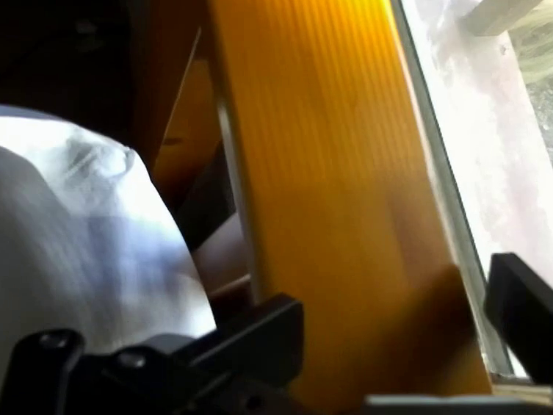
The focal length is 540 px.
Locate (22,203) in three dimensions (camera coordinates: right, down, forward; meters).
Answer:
(-0.112, -0.002, 0.240)

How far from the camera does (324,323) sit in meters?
0.145

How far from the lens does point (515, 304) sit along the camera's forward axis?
0.144 m

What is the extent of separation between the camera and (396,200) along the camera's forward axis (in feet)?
0.529

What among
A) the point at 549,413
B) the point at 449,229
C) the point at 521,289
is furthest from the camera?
the point at 449,229

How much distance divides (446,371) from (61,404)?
106 millimetres

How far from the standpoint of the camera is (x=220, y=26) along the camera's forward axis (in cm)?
15.7

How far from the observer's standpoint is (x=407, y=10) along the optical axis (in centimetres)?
48.5

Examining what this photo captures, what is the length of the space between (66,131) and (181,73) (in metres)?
0.067

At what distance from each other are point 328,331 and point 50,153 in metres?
0.179

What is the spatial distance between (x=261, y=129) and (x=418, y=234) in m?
0.056

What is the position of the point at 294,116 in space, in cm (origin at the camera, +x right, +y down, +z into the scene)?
(0.5, -2.7, 15.7)

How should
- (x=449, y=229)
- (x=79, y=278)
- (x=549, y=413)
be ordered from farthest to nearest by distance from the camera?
(x=79, y=278) → (x=449, y=229) → (x=549, y=413)

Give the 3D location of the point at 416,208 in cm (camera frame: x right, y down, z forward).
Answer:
(4.2, 0.0, 16.3)

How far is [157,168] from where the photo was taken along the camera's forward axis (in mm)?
385

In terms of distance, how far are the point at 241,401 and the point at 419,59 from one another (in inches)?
17.21

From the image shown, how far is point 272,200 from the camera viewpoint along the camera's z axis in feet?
0.489

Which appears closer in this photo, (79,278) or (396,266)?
(396,266)

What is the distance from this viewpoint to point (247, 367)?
0.318ft

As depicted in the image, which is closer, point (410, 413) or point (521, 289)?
point (410, 413)

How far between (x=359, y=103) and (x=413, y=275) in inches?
2.14

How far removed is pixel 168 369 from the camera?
0.108 metres

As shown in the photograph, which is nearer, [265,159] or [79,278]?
[265,159]
